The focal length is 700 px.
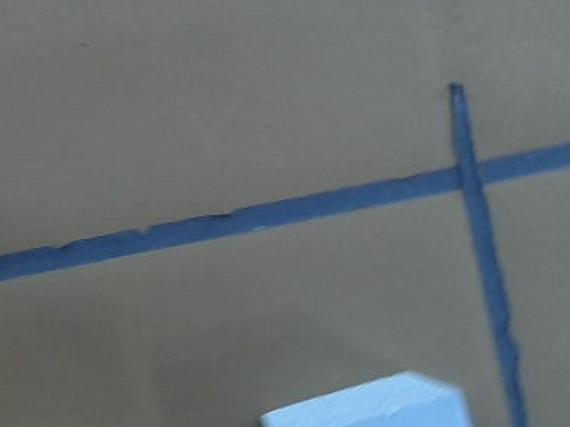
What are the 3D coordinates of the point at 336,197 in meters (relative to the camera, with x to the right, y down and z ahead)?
(0.020, -0.006, 0.279)

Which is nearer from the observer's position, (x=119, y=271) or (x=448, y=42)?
(x=119, y=271)

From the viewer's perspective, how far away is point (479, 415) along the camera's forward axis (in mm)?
274

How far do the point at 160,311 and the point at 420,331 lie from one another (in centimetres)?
10.2

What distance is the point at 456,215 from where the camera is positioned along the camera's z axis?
0.28 meters

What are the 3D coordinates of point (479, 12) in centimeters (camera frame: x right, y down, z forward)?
(8.0, -8.3, 29.5)

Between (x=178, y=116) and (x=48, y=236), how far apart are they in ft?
0.23

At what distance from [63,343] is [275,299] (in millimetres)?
83

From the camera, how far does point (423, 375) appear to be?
27.4cm

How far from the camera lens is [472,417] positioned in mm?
274

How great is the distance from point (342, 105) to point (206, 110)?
0.178 feet

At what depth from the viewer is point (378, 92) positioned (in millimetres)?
286

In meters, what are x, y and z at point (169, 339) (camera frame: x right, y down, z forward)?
(-0.045, 0.048, 0.266)

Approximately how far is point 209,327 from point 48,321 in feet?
0.20

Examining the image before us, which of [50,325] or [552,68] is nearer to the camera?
[50,325]

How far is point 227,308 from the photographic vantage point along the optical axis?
270 millimetres

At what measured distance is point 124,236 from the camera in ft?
0.88

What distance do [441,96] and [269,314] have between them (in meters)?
0.11

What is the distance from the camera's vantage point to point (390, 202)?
0.28 meters

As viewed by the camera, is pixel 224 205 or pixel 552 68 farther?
pixel 552 68

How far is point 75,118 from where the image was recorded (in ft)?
0.90
